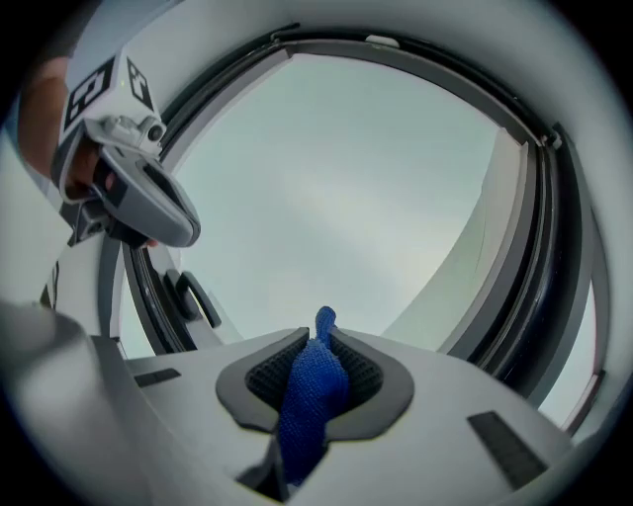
**Question:** Please determine how far apart the spot at (307,244) and the spot at (275,248) are. [mm]
**Answer:** ~54 millimetres

**Question:** How far does the camera sit from the spot at (307,244)? [mm]
**Answer:** ~223 millimetres

**Question:** Depth of the spot at (214,218) from the viewer? [mm]
**Answer:** ~276 millimetres

**Question:** Estimate depth: the spot at (286,319). [mm]
**Answer:** ~218 millimetres

**Question:** Compute the depth difference, the spot at (324,230) minus the spot at (339,345). [mm]
**Answer:** ~130 millimetres

**Question:** What depth does the camera see the spot at (378,224) at? [mm]
**Answer:** ~201 millimetres

